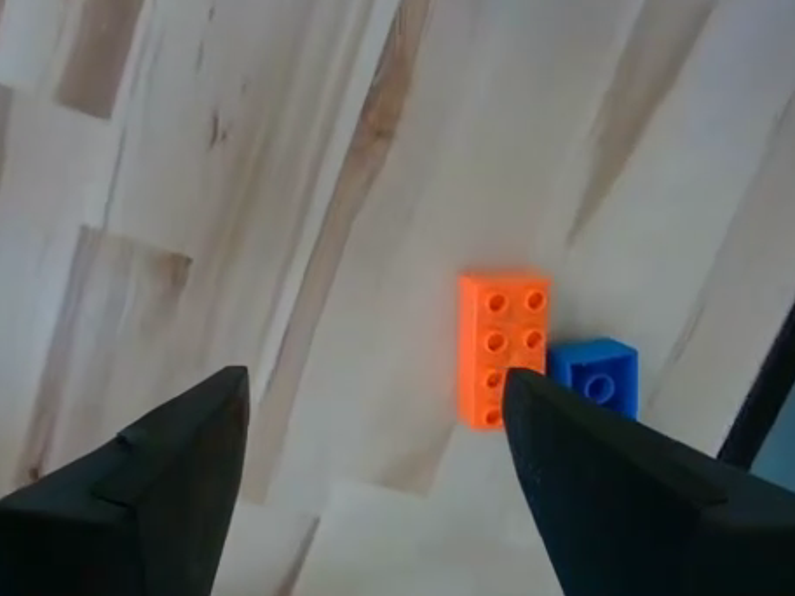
[request] What's the distance to the orange-red block at 502,298 from the camera position? Report lengths in cm. Answer in JSON.
[reply] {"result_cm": 22.3}
[request] how far from the blue block at 593,365 are the gripper tips right now
Report lengths in cm. Answer in JSON.
[reply] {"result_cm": 16.4}
[request] Which way is the orange-red block at 502,298 from the gripper, left or right? Answer in JSON.
[reply] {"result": "right"}
